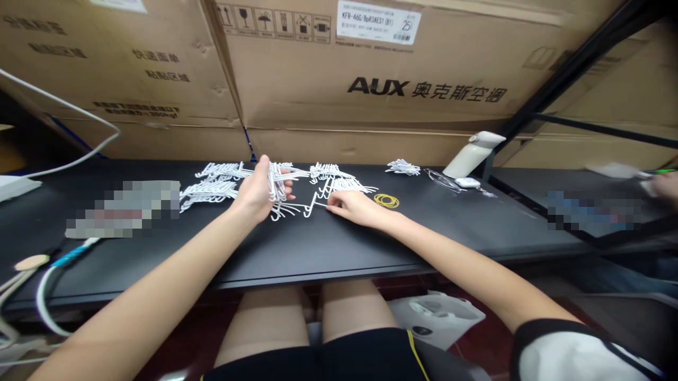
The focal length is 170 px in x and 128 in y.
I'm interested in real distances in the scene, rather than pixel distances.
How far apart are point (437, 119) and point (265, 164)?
45.9 cm

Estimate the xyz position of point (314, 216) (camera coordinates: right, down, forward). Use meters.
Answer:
(-0.046, 0.065, 0.323)

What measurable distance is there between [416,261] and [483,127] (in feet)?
1.719

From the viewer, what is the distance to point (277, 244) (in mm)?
284

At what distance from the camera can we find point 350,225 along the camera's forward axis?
31.6cm

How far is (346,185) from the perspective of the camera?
1.253 ft

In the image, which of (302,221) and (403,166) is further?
(403,166)

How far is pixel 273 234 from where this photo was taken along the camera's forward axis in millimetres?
296

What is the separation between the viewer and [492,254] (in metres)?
0.298

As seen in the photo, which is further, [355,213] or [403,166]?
[403,166]

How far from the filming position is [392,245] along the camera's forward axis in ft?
0.963

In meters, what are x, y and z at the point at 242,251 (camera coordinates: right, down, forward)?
(-0.158, 0.133, 0.274)

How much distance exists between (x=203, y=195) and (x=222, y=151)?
0.663 ft

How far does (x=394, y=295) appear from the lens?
75.6 centimetres

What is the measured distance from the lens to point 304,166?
0.546 meters

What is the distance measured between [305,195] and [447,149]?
1.579 ft

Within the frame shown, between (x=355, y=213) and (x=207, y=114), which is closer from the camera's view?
(x=355, y=213)

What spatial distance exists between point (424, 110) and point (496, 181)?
41.4cm

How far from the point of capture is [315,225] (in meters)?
0.313

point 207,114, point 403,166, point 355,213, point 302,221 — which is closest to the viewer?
point 355,213

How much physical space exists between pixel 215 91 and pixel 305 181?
0.301 m

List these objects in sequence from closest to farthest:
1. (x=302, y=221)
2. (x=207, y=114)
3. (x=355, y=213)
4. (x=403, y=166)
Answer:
(x=355, y=213) → (x=302, y=221) → (x=207, y=114) → (x=403, y=166)

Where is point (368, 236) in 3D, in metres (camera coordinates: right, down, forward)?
(0.054, 0.108, 0.303)
